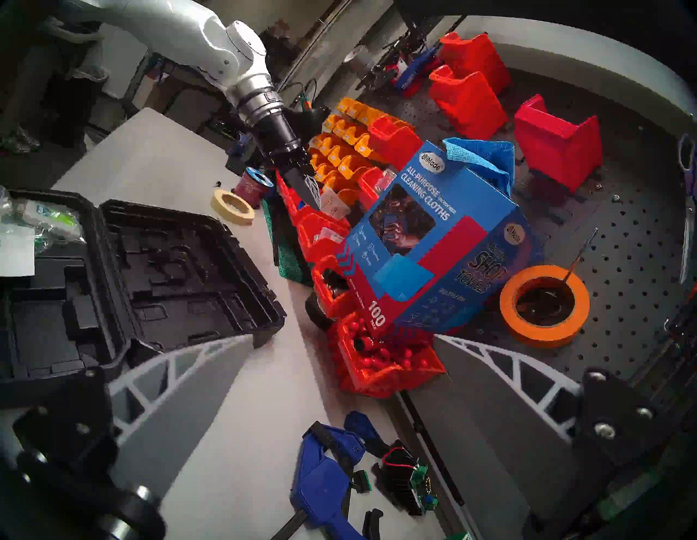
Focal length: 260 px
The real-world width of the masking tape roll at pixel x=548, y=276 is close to 113 millimetres.
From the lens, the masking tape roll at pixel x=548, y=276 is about 340 millimetres away.
